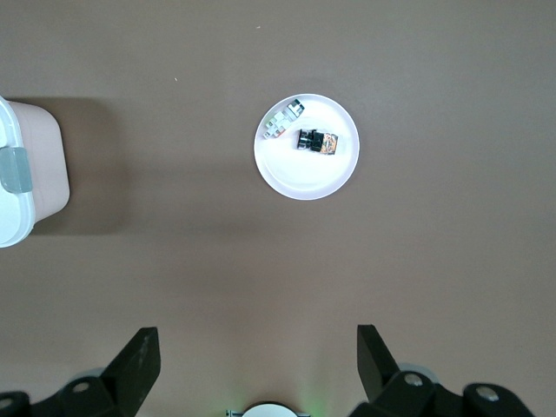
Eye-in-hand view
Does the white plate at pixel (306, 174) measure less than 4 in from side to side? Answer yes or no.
no

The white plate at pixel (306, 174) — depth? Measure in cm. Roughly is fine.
62 cm

